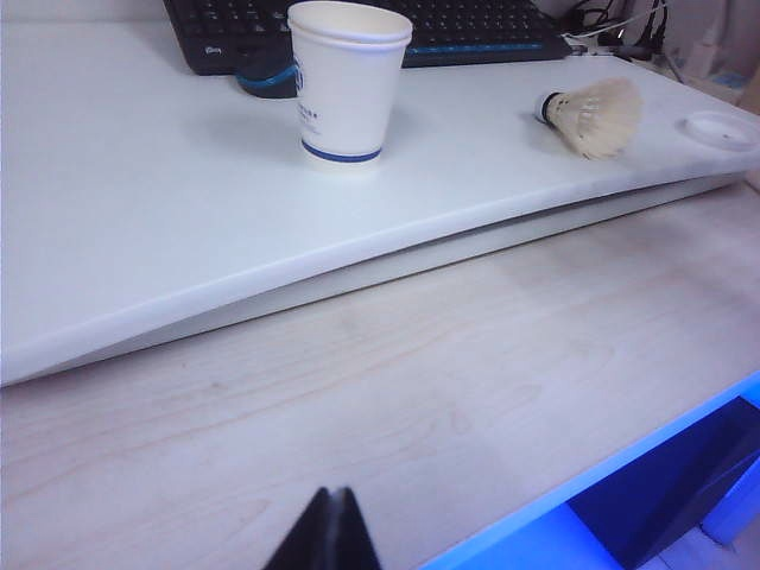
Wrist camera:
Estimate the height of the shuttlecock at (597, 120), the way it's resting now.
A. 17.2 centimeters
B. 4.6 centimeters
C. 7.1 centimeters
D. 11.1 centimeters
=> B
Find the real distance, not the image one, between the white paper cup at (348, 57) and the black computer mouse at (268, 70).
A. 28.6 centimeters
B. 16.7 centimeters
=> B
